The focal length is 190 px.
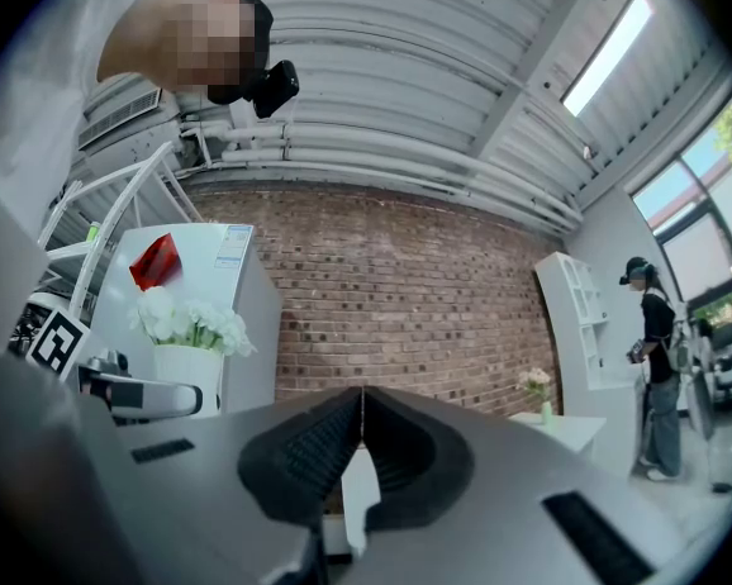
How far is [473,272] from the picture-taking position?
1.34m

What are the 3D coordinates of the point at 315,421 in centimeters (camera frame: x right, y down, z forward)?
(-2.0, 5.2, 6.8)

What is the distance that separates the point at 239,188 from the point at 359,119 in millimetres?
1091

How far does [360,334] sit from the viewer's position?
3.352ft

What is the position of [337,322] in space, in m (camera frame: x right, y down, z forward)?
(-0.154, 0.161, 1.022)

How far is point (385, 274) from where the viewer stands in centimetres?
118.5

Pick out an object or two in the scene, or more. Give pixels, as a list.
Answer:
- vase (186,370)

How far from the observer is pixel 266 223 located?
1158mm

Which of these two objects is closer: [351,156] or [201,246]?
[201,246]

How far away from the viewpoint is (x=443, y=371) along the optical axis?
1.03 metres

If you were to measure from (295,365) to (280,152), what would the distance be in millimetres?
1362

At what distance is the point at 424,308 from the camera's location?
45.33 inches

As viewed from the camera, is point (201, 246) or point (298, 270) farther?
point (298, 270)

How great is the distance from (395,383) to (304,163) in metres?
1.53

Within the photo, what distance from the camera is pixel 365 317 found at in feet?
3.49

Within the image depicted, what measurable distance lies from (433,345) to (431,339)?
0.03 m

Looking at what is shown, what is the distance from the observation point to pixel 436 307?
3.841 feet

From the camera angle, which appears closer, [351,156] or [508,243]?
[351,156]
